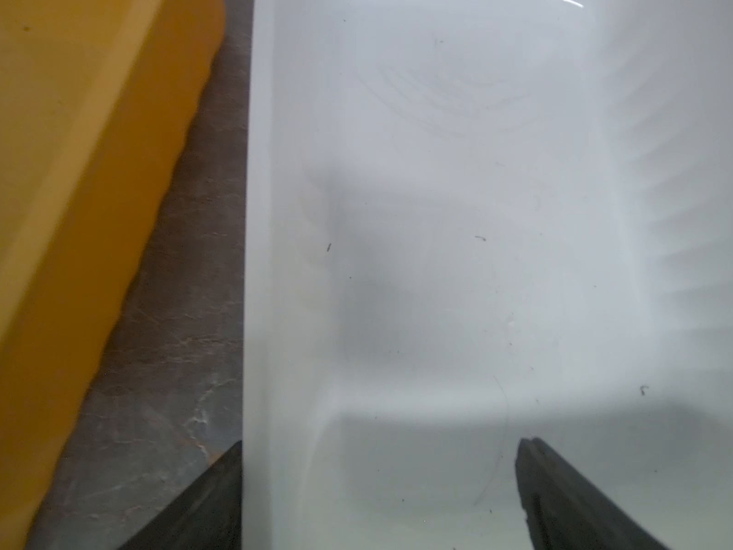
Along the hand's own axes, what displacement gets it to the yellow tray at (77, 79)? Measure in inches. Round it. Digits only. Count right and down and forward as positive.
Answer:
(-7, -4, 5)
